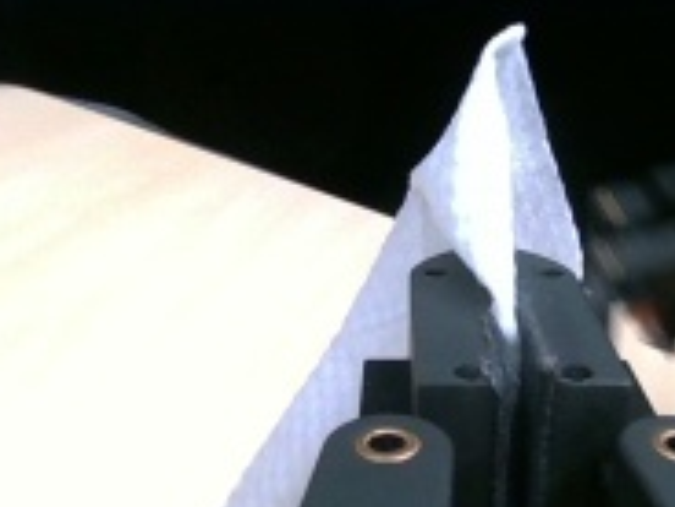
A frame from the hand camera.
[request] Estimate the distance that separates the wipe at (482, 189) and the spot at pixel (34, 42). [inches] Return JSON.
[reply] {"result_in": 55.0}
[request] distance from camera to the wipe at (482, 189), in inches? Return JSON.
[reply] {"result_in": 3.9}
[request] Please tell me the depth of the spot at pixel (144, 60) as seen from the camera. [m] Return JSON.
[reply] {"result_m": 1.233}
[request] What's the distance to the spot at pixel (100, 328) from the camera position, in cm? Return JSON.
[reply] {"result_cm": 39.6}
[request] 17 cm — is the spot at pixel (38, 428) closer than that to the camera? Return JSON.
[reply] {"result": false}
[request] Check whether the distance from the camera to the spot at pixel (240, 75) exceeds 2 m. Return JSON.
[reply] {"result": false}
